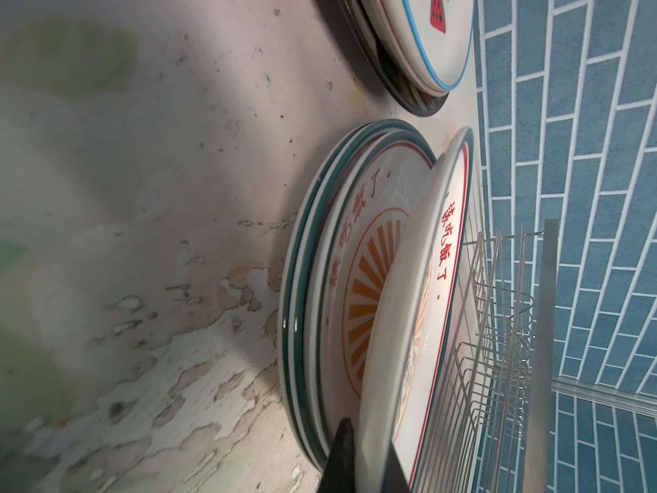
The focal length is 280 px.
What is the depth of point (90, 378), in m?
0.07
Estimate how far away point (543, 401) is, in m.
0.22
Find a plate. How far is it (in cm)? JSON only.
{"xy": [377, 199], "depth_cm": 13.8}
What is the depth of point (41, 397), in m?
0.07
